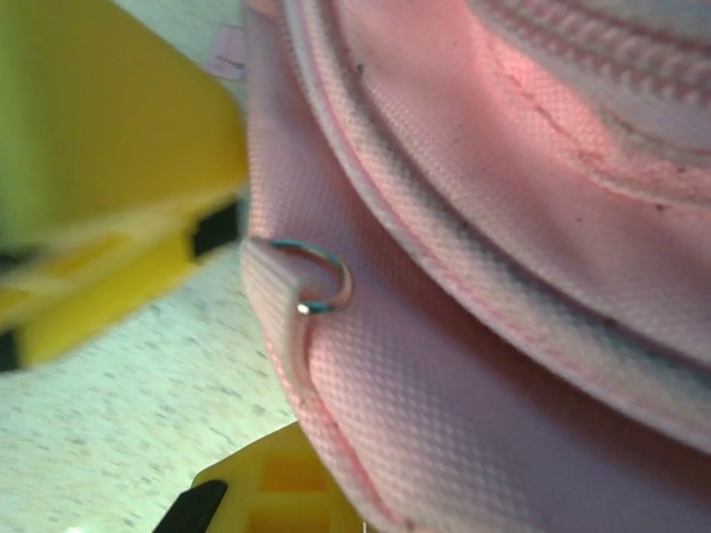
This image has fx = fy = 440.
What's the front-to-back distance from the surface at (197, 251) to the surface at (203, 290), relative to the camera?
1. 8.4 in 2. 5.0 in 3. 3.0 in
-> 3.
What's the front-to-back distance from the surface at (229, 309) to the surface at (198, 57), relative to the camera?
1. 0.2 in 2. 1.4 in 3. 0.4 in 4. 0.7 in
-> 2.
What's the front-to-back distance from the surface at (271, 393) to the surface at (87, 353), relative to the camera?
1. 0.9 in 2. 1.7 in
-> 2.
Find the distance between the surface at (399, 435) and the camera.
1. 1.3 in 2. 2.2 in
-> 2.
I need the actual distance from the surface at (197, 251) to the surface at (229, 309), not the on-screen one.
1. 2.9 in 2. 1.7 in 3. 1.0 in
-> 1.
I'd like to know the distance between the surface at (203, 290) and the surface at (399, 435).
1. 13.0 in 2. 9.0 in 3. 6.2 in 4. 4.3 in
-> 3.
